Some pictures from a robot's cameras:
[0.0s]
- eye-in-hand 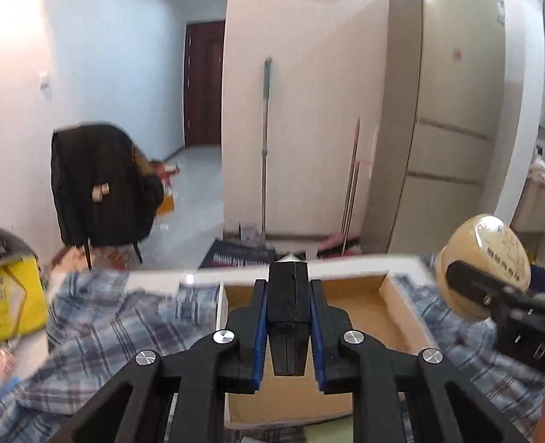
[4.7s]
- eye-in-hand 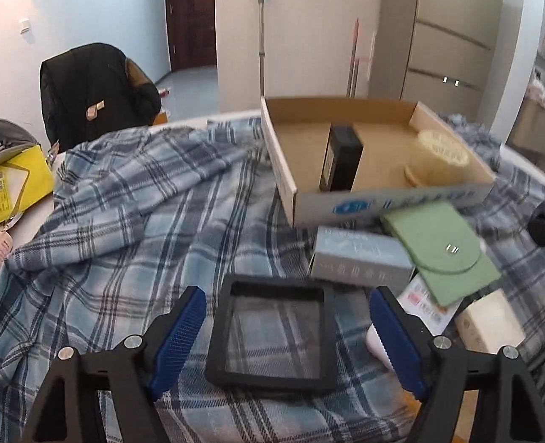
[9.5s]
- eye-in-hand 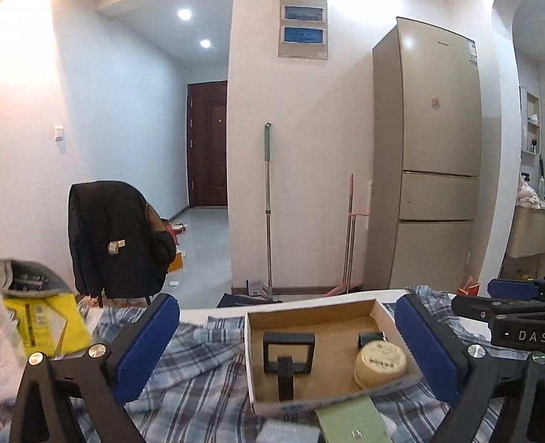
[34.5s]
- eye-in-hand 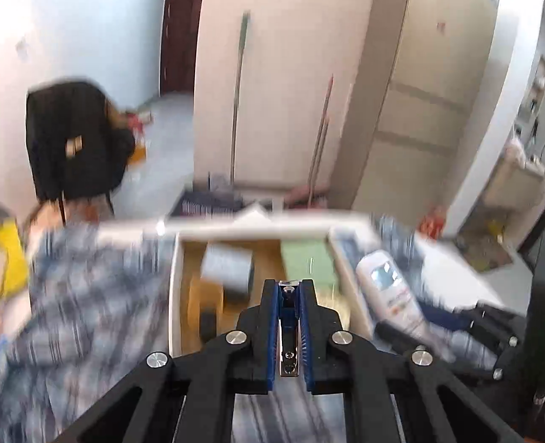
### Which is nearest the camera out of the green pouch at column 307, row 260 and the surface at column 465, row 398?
The nearer one is the surface at column 465, row 398.

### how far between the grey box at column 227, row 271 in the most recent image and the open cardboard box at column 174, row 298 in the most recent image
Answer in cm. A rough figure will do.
It comes to 8 cm.

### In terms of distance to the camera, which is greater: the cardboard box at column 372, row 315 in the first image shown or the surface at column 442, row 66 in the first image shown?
Farther: the surface at column 442, row 66 in the first image shown

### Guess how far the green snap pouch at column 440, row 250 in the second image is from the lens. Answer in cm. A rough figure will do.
Looks like 16 cm.

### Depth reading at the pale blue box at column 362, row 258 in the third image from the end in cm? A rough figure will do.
It's 15 cm away.

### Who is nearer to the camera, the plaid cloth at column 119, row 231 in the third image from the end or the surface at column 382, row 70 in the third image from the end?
The plaid cloth at column 119, row 231 in the third image from the end, by the look of it.

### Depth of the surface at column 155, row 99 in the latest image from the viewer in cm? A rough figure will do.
I'd say 349 cm.

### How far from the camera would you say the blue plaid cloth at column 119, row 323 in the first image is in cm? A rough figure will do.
Approximately 28 cm.

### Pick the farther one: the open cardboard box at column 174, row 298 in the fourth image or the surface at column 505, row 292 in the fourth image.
Looks like the surface at column 505, row 292 in the fourth image.

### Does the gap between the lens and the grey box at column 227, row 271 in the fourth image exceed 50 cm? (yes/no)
no

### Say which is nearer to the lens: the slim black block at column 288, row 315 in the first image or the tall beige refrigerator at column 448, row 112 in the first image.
The slim black block sits closer.

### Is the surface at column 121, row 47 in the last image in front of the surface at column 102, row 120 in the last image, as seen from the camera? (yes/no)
no

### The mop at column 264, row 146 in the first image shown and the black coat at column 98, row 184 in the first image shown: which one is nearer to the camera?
That's the black coat.

